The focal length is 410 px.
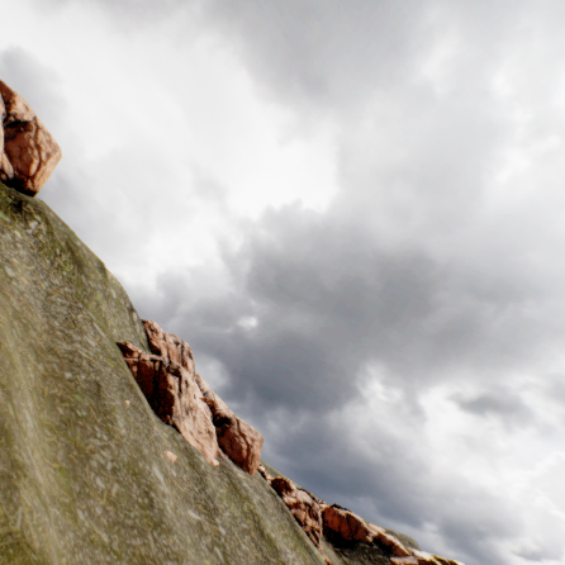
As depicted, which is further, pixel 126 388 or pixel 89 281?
pixel 89 281

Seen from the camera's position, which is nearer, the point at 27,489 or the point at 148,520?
the point at 27,489

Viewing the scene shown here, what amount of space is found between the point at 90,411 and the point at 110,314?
2784 centimetres

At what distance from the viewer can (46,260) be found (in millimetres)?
44236

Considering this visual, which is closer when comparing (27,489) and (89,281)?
(27,489)

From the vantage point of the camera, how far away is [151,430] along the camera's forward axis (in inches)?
1434

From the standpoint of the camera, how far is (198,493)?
35.2m

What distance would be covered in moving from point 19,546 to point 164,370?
115 feet

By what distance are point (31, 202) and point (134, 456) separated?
37.2m

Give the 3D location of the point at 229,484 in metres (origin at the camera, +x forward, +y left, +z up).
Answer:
(42.48, 5.96, -22.66)

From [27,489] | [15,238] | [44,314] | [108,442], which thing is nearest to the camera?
[27,489]

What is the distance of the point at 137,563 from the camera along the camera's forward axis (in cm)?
2072

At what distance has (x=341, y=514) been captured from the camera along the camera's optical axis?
219ft

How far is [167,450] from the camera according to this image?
122 ft

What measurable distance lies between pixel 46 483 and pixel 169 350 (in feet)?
172

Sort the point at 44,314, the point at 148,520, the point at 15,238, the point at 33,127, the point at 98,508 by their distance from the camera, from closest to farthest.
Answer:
the point at 98,508
the point at 148,520
the point at 44,314
the point at 15,238
the point at 33,127

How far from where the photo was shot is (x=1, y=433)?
14528mm

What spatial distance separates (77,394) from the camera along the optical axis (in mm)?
29066

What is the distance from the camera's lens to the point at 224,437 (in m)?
52.2

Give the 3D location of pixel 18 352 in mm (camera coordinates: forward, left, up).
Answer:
(23291, 16560, -4408)

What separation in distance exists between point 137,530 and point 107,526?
2628mm

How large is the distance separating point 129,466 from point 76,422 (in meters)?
5.04

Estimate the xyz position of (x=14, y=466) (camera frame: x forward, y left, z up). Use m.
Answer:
(14.13, 10.57, -7.26)
